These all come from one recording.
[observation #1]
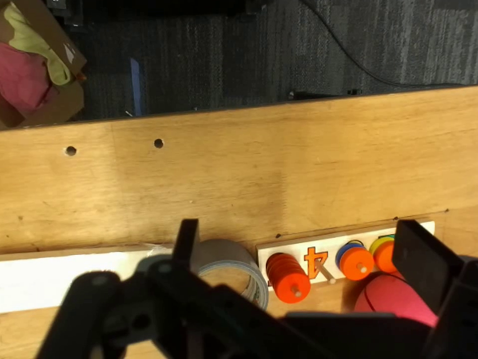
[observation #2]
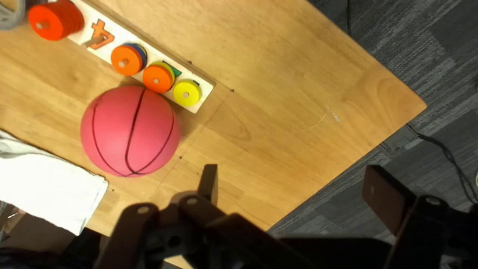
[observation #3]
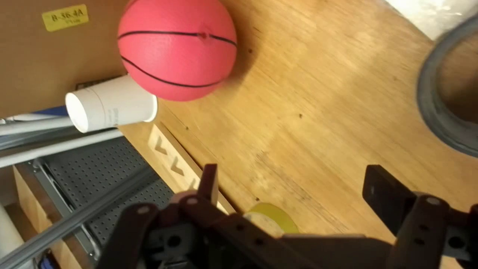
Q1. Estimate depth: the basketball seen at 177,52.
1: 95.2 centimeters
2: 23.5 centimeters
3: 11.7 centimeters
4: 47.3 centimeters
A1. 2

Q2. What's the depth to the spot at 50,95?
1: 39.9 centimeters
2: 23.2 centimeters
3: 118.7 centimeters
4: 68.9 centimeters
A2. 1

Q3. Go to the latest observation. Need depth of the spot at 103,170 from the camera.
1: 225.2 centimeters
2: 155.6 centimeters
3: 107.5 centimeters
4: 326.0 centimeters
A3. 3

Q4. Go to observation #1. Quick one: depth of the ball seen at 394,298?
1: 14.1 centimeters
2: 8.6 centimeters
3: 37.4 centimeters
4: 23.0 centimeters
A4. 3

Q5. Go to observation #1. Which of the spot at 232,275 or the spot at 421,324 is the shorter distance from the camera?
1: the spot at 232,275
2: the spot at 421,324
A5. 2

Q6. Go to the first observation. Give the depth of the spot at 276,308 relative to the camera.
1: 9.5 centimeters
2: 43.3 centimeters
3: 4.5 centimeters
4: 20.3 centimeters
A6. 2

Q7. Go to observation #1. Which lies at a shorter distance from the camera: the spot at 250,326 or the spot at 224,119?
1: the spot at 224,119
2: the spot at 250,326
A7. 2

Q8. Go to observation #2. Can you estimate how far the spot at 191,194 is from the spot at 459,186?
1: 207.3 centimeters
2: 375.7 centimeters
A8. 1

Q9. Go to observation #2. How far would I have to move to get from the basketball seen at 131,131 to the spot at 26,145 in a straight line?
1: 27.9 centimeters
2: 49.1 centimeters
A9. 1

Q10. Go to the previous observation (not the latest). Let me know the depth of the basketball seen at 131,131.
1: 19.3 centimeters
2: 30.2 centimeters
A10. 2

